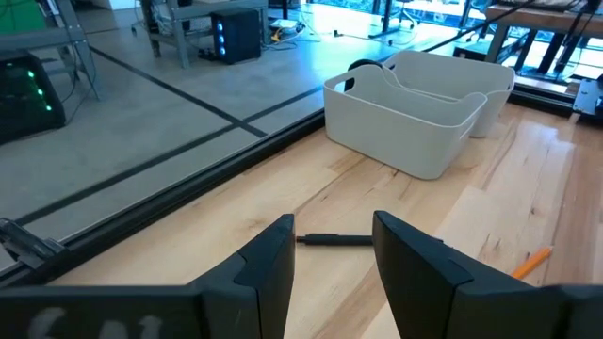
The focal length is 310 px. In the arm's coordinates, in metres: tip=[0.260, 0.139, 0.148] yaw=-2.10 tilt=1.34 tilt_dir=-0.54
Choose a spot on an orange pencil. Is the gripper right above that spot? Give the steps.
Orange pencil: at (534, 260)
Spot straight below the gripper: below the picture
Error right in the picture ≈ 0.217 m
Error up in the picture ≈ 0.114 m
Picture right, in the arm's axes = (cos(yaw), sin(yaw)) = (cos(-2.10), sin(-2.10)) = (-0.505, -0.863)
Picture up, in the arm's axes = (-sin(yaw), cos(yaw)) = (0.863, -0.505)
Move = error right × picture right + error up × picture up = 0.217 × (-0.505, -0.863) + 0.114 × (0.863, -0.505) = (-0.011, -0.245) m
Target = tip + move = (0.260, 0.139) + (-0.011, -0.245) = (0.249, -0.106) m
Distance to move = √((-0.011)² + (-0.245)²) = 0.245 m
Lined up (within 0.02 m)? 0.245 ≥ 0.02, so no
